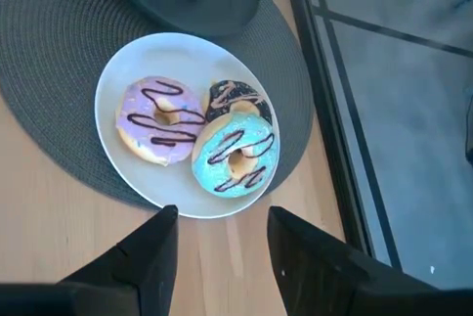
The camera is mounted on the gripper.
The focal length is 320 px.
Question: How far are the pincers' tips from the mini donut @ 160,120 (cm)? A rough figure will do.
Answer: 20cm

